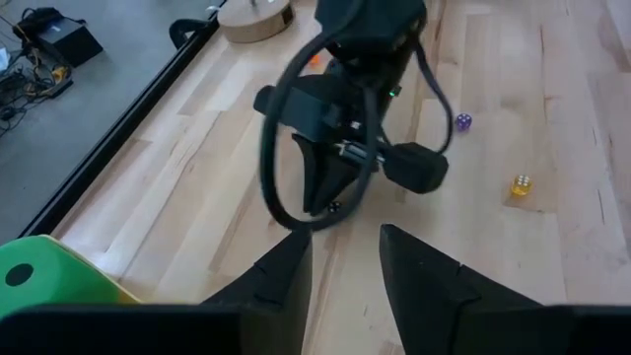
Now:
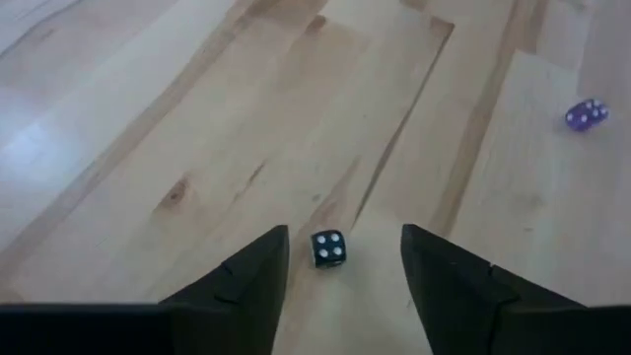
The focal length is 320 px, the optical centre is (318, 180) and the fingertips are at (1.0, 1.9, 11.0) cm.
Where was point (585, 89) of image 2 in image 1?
[463, 105]
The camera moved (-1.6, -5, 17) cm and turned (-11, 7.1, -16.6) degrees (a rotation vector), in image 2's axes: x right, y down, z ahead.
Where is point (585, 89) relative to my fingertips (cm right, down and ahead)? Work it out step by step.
Match in image 1: (463, 105)
Lens distortion: small
Corrected for the turn = (463, 105) rotated by (11, -7.1, 16.6) degrees = (448, 83)
Parallax in x = 448 - 585 = -137 px
Pixels from centre = 448 - 318 = 130 px
Depth = (focal length * move right - pixels from centre * move ahead) / parallax = (320 * (-1.6) - 130 * 17) / (-137) = (-512 - 2210) / (-137) = -2722 / (-137) = 19.9 cm
Right of the camera: about 16.8 cm
Down from the camera: about -5.7 cm
Offset = (right, down, depth) - fingertips = (16.8, -5.7, 19.9) - (1.0, 1.9, 11.0) = (15.8, -7.6, 8.9) cm
Between the fingers? no
